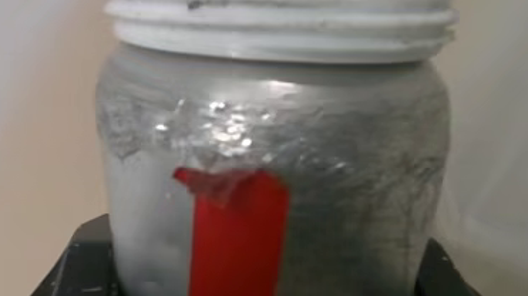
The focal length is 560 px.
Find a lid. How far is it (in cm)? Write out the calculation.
Pixel: (229, 9)
Edges: (109, 3), (454, 19)
Apparent size = √((454 − 109)² + (19 − 3)²) = 345 px
Real size ≈ 3.8 cm
Distance from the camera = focal length × real size ÷ apparent size = 560 × 3.8 ÷ 345 = 6.2 cm
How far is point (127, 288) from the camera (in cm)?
7.0
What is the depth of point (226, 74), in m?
0.059
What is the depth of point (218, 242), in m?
0.060
